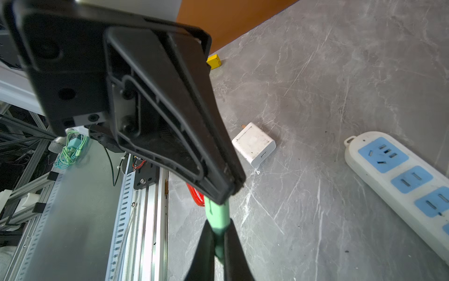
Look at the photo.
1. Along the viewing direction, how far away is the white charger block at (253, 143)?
10.6 inches
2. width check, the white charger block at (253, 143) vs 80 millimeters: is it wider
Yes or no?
no
